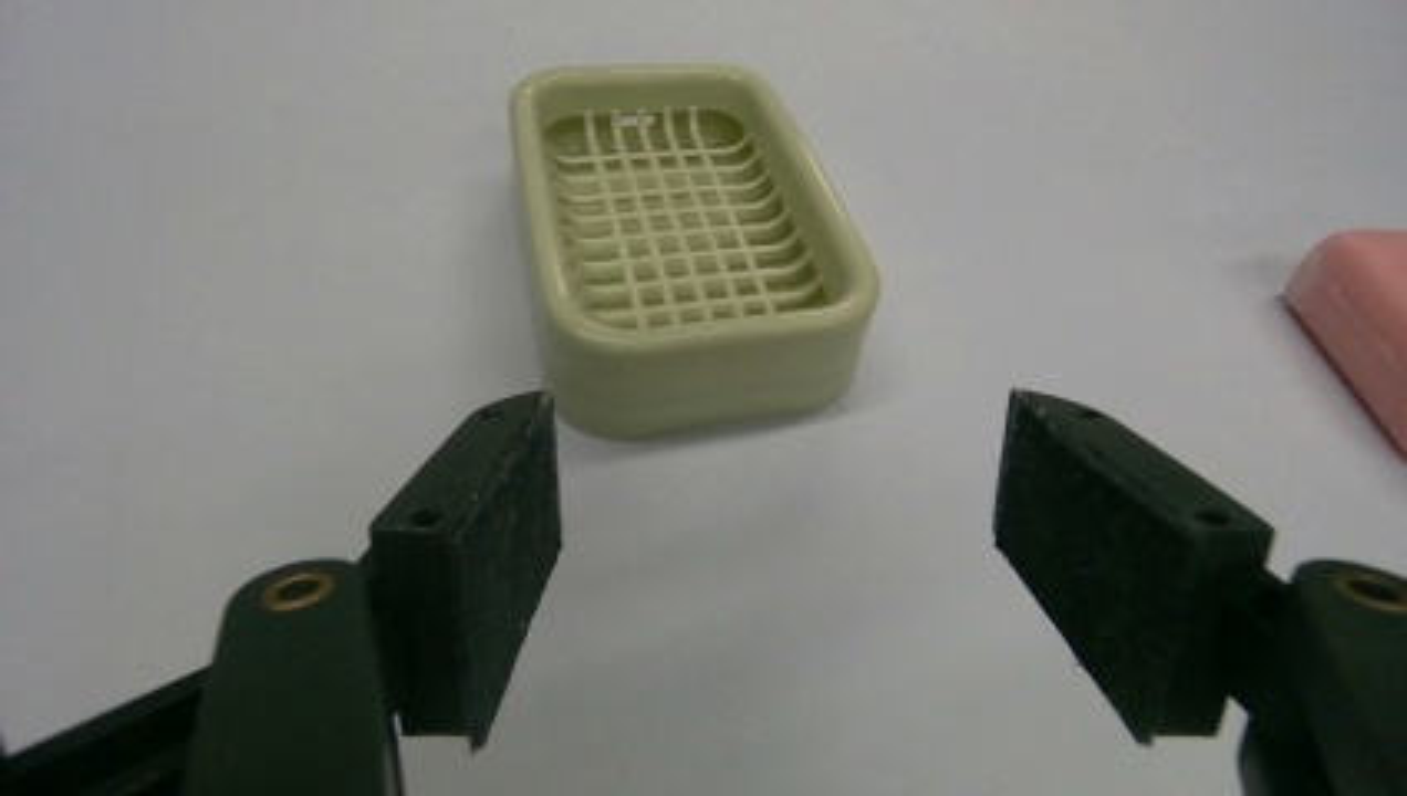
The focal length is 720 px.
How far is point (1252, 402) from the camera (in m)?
0.21
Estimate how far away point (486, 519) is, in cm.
7.5
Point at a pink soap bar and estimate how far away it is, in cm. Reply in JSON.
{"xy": [1345, 293], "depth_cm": 21.9}
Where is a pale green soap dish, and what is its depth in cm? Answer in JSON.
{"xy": [705, 283], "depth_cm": 19.9}
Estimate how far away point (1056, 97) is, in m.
0.32
